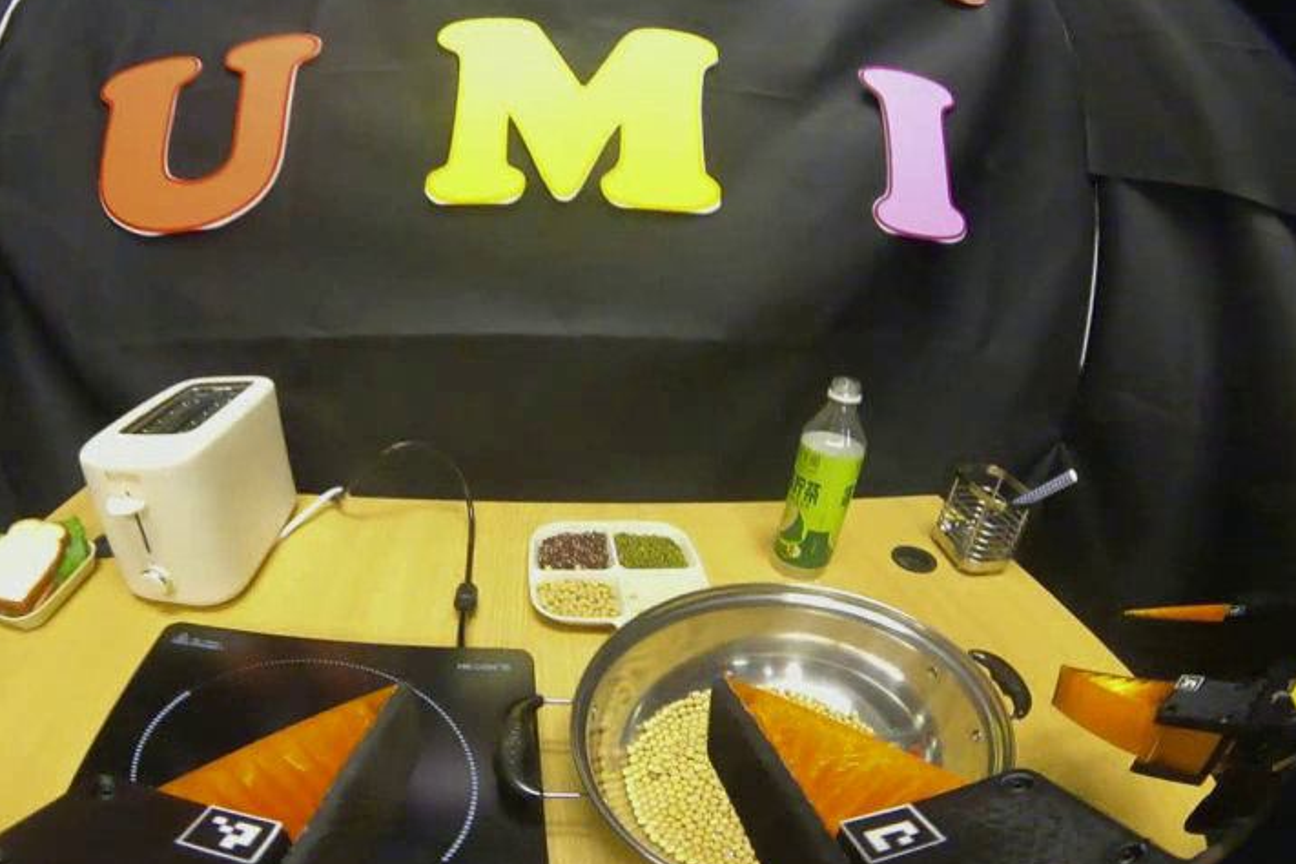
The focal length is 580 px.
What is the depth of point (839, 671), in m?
0.342
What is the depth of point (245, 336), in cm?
62.1
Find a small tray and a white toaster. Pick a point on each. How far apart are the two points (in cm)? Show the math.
Small tray: pixel (642, 584), depth ≈ 48.5 cm
White toaster: pixel (188, 465), depth ≈ 35.2 cm
Gap in the image plane ≈ 35.5 cm
Depth gap = 48.5 - 35.2 = 13.3 cm
Total distance = sqrt(gap in the image plane^2 + depth gap^2) = sqrt(35.5^2 + 13.3^2) = 37.9 cm
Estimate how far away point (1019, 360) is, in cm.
78.6
